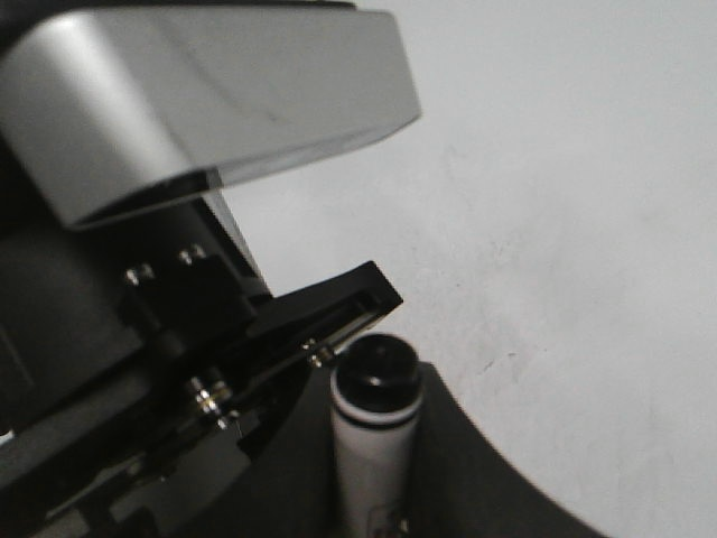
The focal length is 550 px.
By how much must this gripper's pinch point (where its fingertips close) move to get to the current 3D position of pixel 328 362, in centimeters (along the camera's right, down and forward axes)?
(-1.0, -0.2, 3.8)

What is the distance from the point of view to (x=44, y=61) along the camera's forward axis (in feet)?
0.24

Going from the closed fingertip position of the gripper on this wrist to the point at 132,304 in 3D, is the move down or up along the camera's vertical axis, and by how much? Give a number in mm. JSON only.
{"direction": "up", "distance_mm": 22}

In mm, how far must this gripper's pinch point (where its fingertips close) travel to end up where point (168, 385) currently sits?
43

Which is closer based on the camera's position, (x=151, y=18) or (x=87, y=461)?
(x=151, y=18)

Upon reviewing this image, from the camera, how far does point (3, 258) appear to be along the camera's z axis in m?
0.12

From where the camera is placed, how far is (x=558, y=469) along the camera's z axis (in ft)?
0.76

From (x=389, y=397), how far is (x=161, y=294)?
5.7cm

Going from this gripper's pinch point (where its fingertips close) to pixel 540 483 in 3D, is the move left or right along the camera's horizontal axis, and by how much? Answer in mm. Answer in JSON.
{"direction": "right", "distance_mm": 74}

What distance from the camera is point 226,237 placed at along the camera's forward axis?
13.9cm

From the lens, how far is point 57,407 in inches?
4.23

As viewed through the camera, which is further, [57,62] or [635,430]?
[635,430]

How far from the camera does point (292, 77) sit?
0.09 metres

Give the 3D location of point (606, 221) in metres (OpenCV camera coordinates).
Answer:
(0.117, -0.017, 0.265)

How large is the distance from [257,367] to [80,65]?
0.08 meters

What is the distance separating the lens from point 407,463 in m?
0.10

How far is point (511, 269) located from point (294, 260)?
163 mm

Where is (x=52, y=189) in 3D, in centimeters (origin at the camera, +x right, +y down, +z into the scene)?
(-4.6, -1.0, 8.1)

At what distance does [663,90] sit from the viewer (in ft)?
0.90

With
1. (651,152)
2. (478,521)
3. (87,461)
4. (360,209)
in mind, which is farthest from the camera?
(360,209)

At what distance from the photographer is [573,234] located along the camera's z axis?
27.3 cm

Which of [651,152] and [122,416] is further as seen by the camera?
[651,152]

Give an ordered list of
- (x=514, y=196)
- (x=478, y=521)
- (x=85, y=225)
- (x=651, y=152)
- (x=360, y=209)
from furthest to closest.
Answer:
(x=360, y=209) > (x=514, y=196) > (x=651, y=152) > (x=85, y=225) > (x=478, y=521)

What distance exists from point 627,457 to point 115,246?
0.668ft

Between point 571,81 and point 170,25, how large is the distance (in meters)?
0.28

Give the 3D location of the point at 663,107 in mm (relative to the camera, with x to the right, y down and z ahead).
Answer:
(148, -74, 272)

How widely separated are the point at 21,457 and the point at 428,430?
77mm
